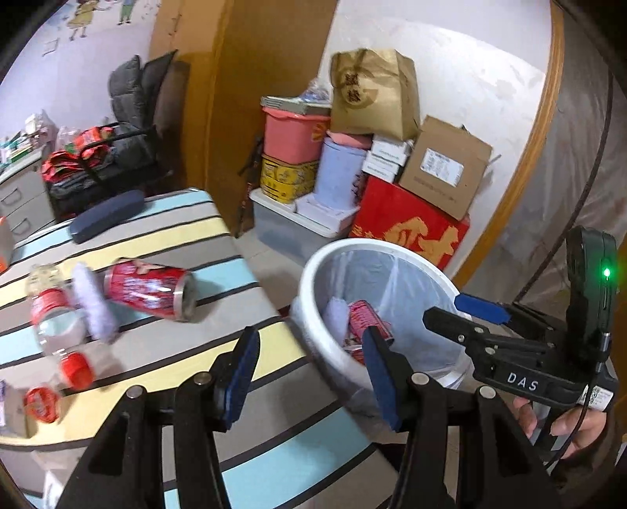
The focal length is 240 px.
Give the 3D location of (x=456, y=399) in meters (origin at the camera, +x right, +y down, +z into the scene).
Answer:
(0.051, 0.045, 0.064)

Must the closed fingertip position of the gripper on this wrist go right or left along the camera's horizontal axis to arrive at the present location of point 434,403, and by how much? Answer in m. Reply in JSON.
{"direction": "right", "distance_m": 0.039}

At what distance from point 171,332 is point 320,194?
817 mm

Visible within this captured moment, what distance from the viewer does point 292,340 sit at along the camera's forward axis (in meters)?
0.223

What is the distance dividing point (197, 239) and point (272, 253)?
0.782 meters

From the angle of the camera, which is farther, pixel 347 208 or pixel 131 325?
pixel 347 208

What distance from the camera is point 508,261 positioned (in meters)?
0.899

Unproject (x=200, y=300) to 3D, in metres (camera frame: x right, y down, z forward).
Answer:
(-0.114, 0.031, 0.232)

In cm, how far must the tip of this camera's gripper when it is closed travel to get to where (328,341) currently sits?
9.3

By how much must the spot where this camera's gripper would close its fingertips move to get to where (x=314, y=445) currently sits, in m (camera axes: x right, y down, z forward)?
(0.004, 0.102, 0.022)

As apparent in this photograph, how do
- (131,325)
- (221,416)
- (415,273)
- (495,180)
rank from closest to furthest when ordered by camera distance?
(221,416) → (131,325) → (415,273) → (495,180)

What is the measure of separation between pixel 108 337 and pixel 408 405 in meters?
0.241

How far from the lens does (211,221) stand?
33.4 centimetres

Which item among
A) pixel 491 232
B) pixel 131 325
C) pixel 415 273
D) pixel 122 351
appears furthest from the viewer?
pixel 491 232

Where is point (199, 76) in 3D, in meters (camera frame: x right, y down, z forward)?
(-0.371, -0.648, 0.547)

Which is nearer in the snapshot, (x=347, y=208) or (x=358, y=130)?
(x=358, y=130)

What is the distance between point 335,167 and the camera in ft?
2.677

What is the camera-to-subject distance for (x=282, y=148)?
32.11 inches

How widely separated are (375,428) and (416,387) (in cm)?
22.9

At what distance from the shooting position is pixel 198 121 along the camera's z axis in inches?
25.78

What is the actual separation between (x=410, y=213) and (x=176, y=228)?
0.707 meters

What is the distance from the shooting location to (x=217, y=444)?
0.137 m

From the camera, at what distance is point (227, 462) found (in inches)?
5.03

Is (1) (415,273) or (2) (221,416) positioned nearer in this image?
(2) (221,416)

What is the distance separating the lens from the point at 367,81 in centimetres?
54.2

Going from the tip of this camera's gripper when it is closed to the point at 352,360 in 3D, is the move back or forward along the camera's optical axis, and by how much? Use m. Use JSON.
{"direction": "forward", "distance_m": 0.075}
